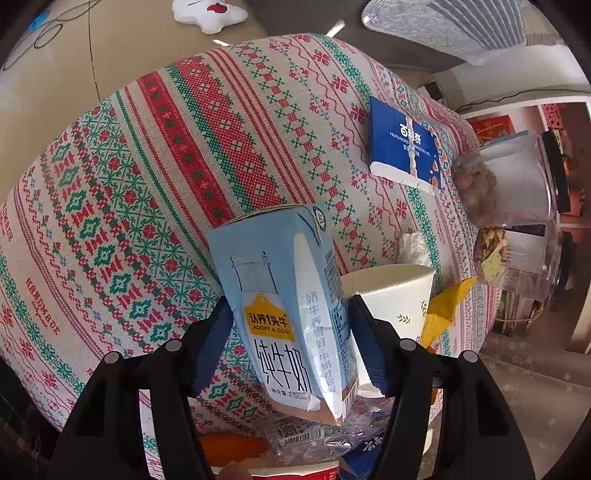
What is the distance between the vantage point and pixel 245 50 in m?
0.116

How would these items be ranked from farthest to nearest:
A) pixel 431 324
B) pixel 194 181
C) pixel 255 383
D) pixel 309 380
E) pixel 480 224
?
pixel 480 224 → pixel 431 324 → pixel 255 383 → pixel 194 181 → pixel 309 380

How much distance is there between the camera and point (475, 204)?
219 mm

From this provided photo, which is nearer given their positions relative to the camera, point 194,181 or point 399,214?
point 194,181

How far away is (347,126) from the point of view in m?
0.154

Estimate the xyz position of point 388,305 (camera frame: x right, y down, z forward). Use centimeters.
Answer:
(5.8, 3.6, 12.2)

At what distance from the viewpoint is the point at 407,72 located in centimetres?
55.0

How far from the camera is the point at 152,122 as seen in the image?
0.100m

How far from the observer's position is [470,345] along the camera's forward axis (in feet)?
1.043

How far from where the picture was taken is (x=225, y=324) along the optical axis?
0.324 ft

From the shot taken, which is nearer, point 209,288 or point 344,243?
point 209,288

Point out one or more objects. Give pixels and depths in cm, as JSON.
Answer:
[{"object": "blue snack box", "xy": [403, 148], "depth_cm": 15.7}, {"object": "light blue milk carton", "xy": [281, 318], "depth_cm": 8.8}, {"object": "patterned tablecloth", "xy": [166, 166], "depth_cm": 10.7}, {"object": "yellow wrapper", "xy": [443, 307], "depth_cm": 18.2}, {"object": "white paper cup", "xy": [395, 295], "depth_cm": 12.2}]

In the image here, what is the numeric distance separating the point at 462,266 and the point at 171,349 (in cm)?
33.1

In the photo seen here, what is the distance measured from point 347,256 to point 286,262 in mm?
90

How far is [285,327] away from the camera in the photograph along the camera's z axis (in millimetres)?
88

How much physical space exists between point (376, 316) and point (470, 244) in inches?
9.74

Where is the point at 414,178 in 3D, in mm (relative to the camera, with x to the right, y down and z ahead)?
(106, -56, 168)

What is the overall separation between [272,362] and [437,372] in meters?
0.074
